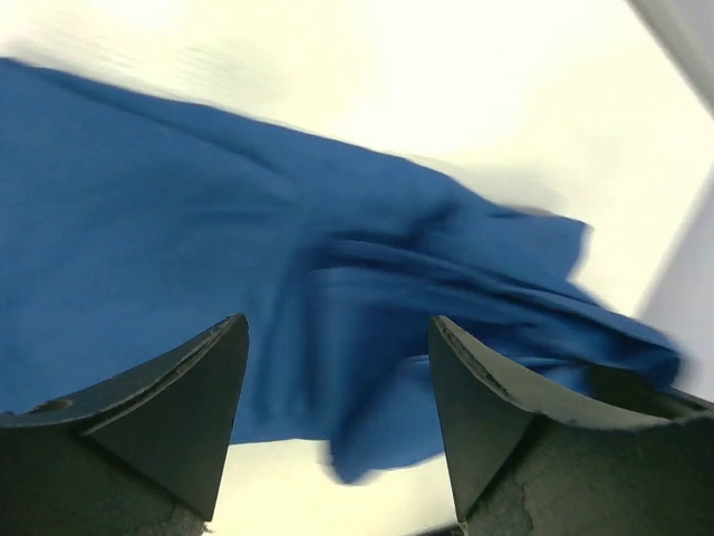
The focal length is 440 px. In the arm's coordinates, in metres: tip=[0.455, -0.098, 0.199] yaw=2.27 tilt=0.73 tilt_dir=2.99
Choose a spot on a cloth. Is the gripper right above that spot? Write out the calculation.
Cloth: pixel (160, 218)
Going straight down, the gripper lands at: (200, 205)
Error right in the picture ≈ -0.026 m
Error up in the picture ≈ -0.006 m
Picture right, in the arm's axes = (cos(yaw), sin(yaw)) = (cos(2.27), sin(2.27)) = (-0.644, 0.765)
Picture up, in the arm's axes = (-sin(yaw), cos(yaw)) = (-0.765, -0.644)
Move = error right * picture right + error up * picture up = -0.026 * (-0.644, 0.765) + (-0.006) * (-0.765, -0.644) = (0.021, -0.016) m
New position = tip + move = (0.455, -0.098) + (0.021, -0.016) = (0.476, -0.114) m
Length of the move = sqrt(0.021^2 + (-0.016)^2) = 0.026 m
Lined up (within 0.02 m)? 0.026 >= 0.02, so no
